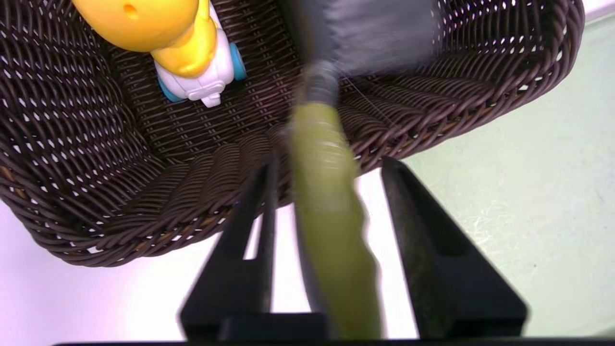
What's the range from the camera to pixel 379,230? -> 10.3 inches
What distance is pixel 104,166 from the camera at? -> 7.7 inches
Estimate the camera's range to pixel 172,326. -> 10.4 inches
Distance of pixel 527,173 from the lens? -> 10.2 inches
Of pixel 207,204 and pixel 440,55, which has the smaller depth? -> pixel 207,204
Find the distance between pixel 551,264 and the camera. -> 10.4 inches
